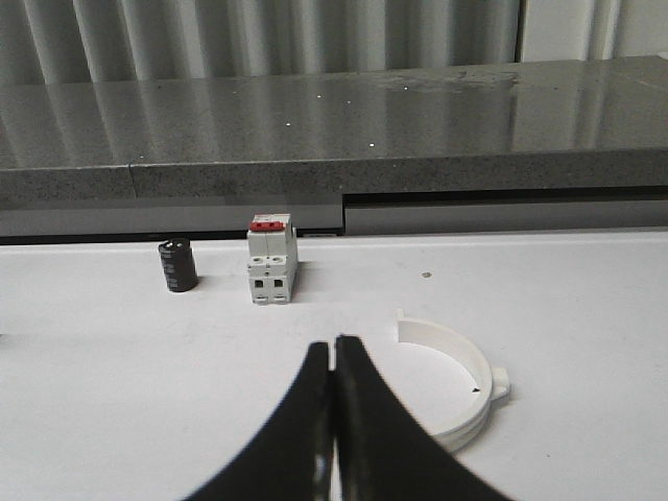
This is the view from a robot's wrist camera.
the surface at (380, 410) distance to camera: 8.3 centimeters
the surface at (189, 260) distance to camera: 49.8 centimeters
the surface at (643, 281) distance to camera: 47.9 centimeters
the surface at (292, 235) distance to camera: 50.5 centimeters
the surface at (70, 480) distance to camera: 31.5 centimeters
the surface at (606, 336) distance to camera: 41.1 centimeters
